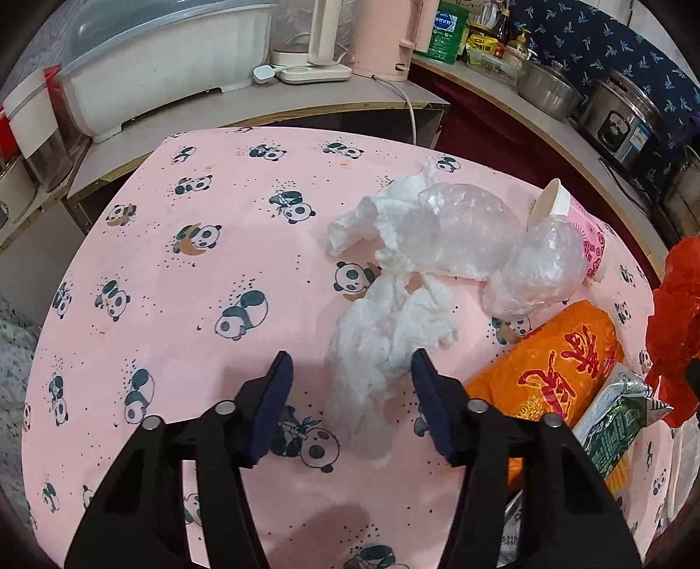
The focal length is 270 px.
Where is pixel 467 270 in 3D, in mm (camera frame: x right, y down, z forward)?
(67, -8, 145)

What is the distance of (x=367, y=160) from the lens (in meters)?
0.224

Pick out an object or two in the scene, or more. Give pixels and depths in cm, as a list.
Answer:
- crumpled white tissue (385, 333): 11.8 cm

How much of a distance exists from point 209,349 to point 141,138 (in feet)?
1.224

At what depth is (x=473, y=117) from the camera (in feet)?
1.547

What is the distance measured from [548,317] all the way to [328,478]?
0.178m

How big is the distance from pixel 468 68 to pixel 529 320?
2.538 ft

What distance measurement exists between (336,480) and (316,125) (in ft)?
1.403

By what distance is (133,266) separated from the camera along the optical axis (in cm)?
14.3

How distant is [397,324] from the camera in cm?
12.1

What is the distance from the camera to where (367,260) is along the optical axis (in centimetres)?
16.5

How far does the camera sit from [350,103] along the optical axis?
35.6cm

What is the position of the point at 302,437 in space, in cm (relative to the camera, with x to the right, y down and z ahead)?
(-2.2, 7.1, 10.8)

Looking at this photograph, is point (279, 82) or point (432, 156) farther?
point (279, 82)

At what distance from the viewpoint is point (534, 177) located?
0.437 metres

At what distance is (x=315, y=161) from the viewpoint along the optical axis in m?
0.216

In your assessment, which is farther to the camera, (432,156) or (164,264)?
(432,156)

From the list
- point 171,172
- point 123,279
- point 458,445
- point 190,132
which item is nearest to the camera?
point 458,445
